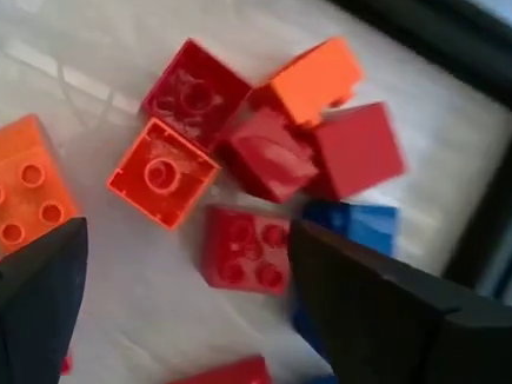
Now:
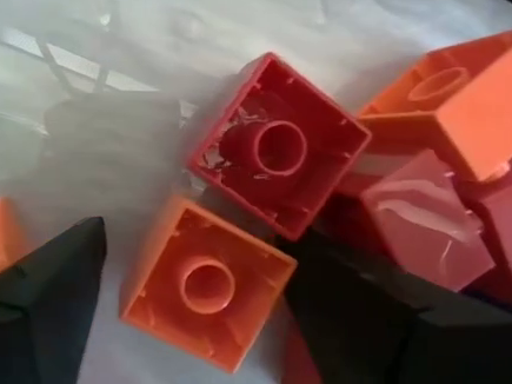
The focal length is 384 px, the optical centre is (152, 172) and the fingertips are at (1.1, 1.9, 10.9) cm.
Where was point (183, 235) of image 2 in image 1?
[150, 141]
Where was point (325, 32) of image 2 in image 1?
[239, 33]
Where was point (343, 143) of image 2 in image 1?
[233, 97]
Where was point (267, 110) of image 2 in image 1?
[191, 75]
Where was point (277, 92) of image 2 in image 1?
[198, 63]
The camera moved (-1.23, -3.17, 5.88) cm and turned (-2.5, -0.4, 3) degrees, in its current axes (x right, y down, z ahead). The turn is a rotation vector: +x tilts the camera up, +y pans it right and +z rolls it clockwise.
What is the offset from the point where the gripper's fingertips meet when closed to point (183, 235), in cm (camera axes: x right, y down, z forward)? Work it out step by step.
Match in image 1: (150, 141)
Lens distortion: small
Corrected for the turn = (150, 141) rotated by (2.5, 0.4, -3) degrees = (151, 124)
Disparity in y = 124 - 235 = -111 px
Pixels from centre = 124 - 172 = -48 px
Depth = (focal length * move down - pixels from centre * move ahead) / disparity = (384 * (-3.17) - (-48) * 5.88) / (-111) = (-1217.28 - (-282.24)) / (-111) = -935.04 / (-111) = 8.4 cm
Right of the camera = (x - centre x) * depth / focal length = (183 - 152) * 8.4 / 384 = 0.7 cm
Down from the camera = (y - centre y) * depth / focal length = (235 - 172) * 8.4 / 384 = 1.4 cm
From the fingertips = (right, down, depth) - fingertips = (0.7, 1.4, 8.4) - (1.1, 1.9, 10.9) = (-0.4, -0.5, -2.5) cm
Would closing now pinch that exact spot? maybe
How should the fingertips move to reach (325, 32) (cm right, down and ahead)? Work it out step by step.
Match in image 1: (239, 33)
Lens distortion: small
Corrected for the turn = (239, 33) rotated by (2.5, 0.4, -3) degrees = (235, 9)
Disparity in x = 235 - 325 = -90 px
Pixels from centre = 235 - 152 = 83 px
Depth = (focal length * move right - pixels from centre * move ahead) / disparity = (384 * (-1.23) - 83 * 5.88) / (-90) = (-472.32 - 488.04) / (-90) = -960.36 / (-90) = 10.7 cm
Right of the camera = (x - centre x) * depth / focal length = (325 - 152) * 10.7 / 384 = 4.8 cm
Down from the camera = (y - centre y) * depth / focal length = (32 - 172) * 10.7 / 384 = -3.9 cm
From the fingertips = (right, down, depth) - fingertips = (4.8, -3.9, 10.7) - (1.1, 1.9, 10.9) = (3.7, -5.8, -0.2) cm
Would closing now pinch that exact spot? no
